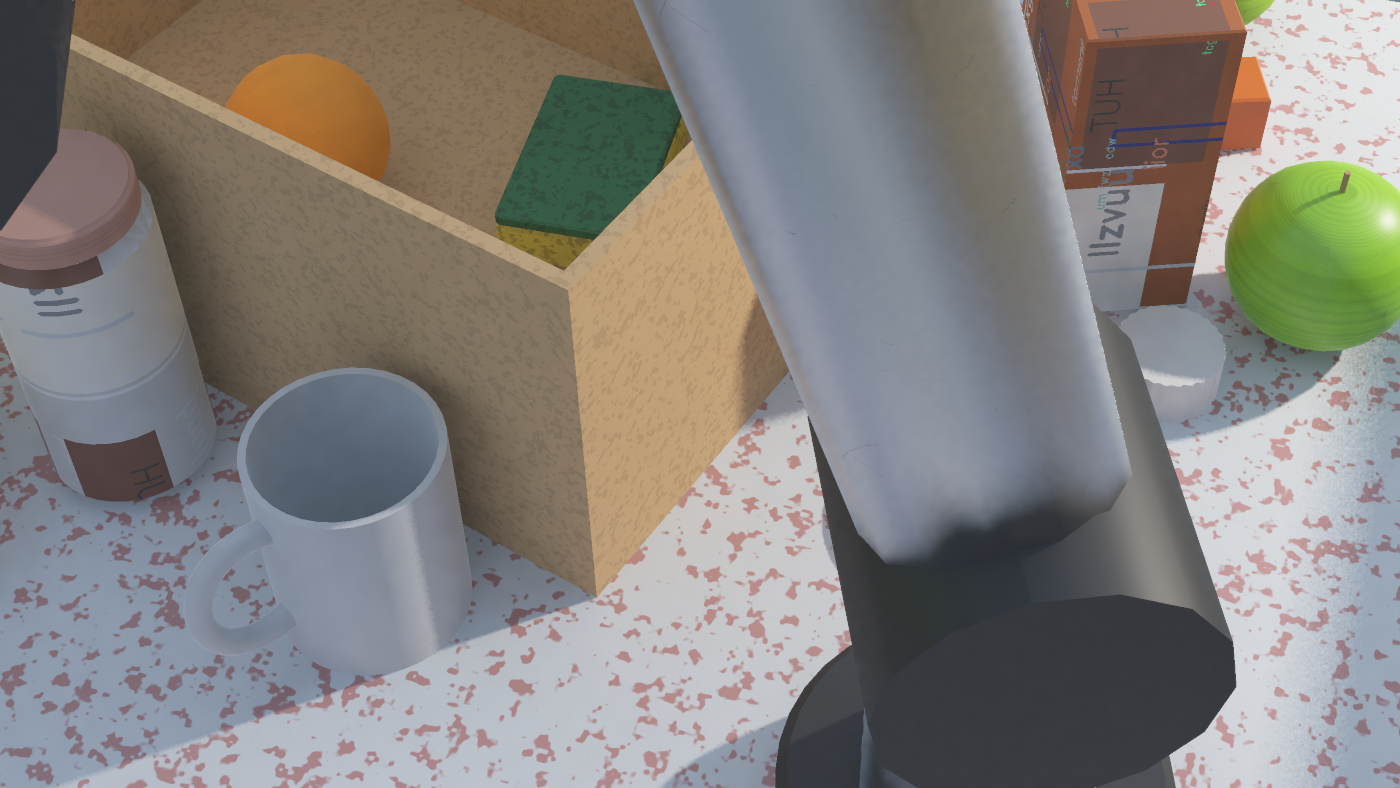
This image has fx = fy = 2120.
What's the camera's distance to the jar near (102, 328) (cm)?

approx. 76.8 cm

Farther one, the mug near (346, 570) or the cap near (1177, 359)?

the cap

When you look at this photo, can you tell me which of the two, point (392, 180) or point (406, 523), is positioned farther away from the camera that took it?

point (392, 180)

Work out how far point (223, 76) is from the camera's viewpoint. [cm]

approx. 101.1 cm

What's the difference between how far the box near (1137, 132) is and how far point (1099, 754) is from the camera (cm)?

approx. 21.9 cm

Give the depth of point (1062, 390) relative to the camera. [cm]

approx. 52.4 cm

